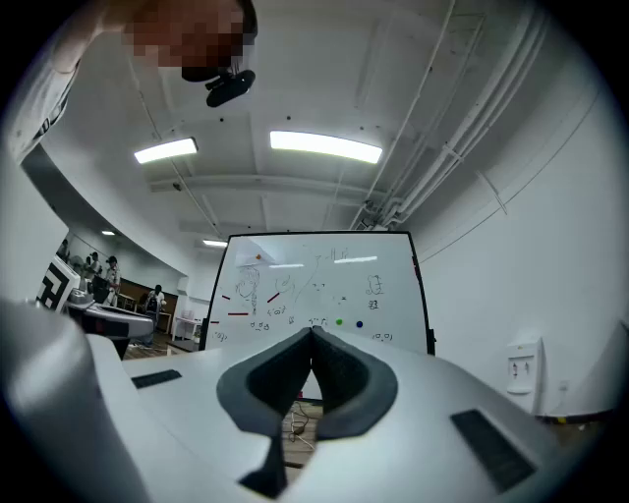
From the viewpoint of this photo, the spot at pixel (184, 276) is 154 in away.
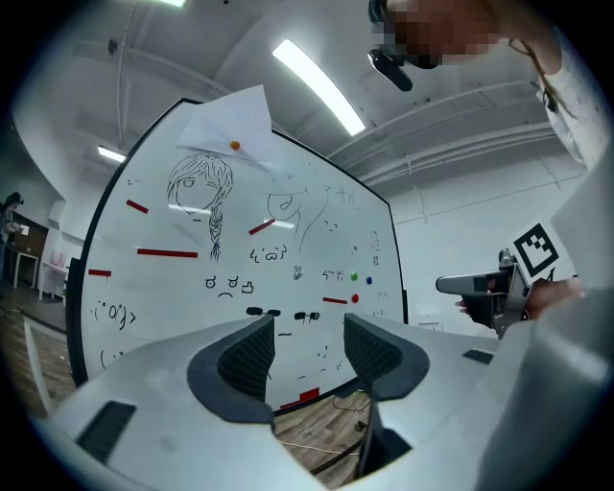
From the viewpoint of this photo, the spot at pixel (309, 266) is 16 in away.
